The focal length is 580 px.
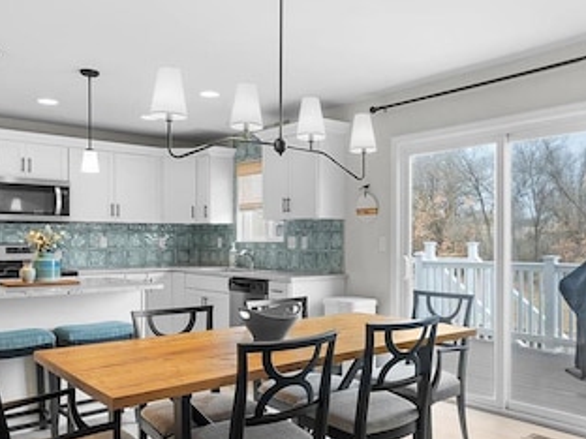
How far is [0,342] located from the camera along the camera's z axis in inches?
137

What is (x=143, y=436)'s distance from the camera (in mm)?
2910

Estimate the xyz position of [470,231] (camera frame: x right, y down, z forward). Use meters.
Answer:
(1.31, 0.09, 4.17)

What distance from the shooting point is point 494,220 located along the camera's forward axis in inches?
157

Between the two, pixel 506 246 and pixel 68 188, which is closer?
pixel 506 246

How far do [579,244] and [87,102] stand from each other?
13.9ft

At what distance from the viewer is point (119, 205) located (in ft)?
21.5

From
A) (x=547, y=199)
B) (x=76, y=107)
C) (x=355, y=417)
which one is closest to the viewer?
(x=355, y=417)

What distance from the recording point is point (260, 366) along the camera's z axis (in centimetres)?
214

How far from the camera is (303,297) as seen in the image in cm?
493

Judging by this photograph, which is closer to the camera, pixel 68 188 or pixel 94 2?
pixel 94 2

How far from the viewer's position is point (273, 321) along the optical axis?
242cm

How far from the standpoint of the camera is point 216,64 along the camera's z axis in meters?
4.13

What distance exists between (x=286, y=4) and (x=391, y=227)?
2.18 meters

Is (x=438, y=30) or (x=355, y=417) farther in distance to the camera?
(x=438, y=30)

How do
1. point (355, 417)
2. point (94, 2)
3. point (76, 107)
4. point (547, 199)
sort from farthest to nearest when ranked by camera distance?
point (76, 107), point (547, 199), point (94, 2), point (355, 417)

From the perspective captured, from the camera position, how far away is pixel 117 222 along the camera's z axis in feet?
21.9

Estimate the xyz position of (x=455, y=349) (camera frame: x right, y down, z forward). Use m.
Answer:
(0.95, 0.76, 3.29)

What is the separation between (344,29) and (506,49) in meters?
1.10

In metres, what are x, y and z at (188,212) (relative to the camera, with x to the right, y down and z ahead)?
(-1.14, -0.07, 6.77)

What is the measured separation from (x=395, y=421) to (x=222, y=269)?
4.15m

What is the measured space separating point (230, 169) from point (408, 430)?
462cm

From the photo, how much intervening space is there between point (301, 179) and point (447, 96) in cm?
151
